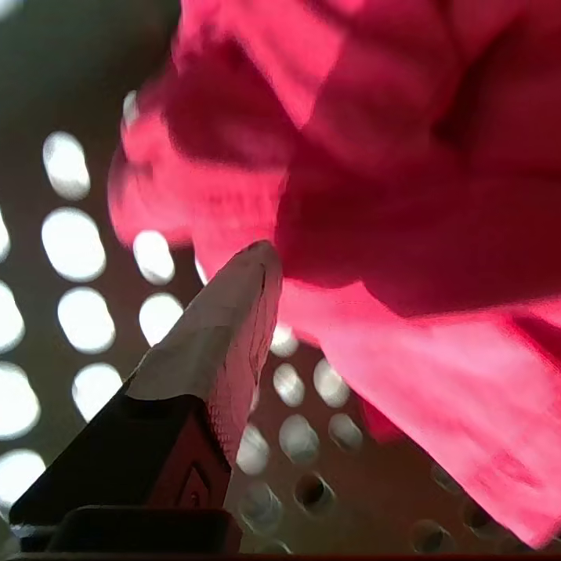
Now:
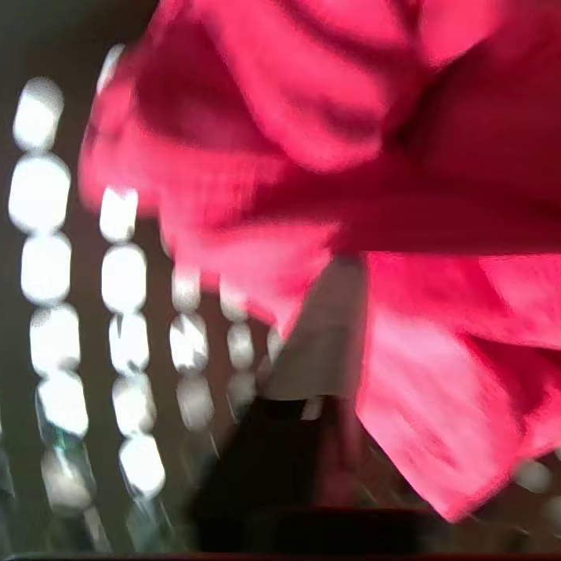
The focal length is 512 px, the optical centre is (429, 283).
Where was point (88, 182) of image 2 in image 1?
[121, 222]
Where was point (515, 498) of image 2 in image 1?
out of view
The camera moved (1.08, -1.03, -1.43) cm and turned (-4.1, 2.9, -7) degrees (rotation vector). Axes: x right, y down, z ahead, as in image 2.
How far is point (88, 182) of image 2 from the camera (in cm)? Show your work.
Same point in image 1: (121, 222)
Lens distortion: small
With the camera's turn undone = (121, 222) rotated by (4.1, -2.9, 7) degrees = (93, 141)
Shift in y = 141 - 182 = -41 px
Pixels from centre = 141 - 283 = -142 px
Depth = (focal length × move down - pixels from centre × move ahead) / shift = (512 × (-1.03) - (-142) × (-1.43)) / (-41) = (-527.36 - 203.06) / (-41) = -730.42 / (-41) = 17.8 cm
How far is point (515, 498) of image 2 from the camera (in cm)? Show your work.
Same point in image 1: out of view, so can't triangulate
Depth ≈ 22.8 cm
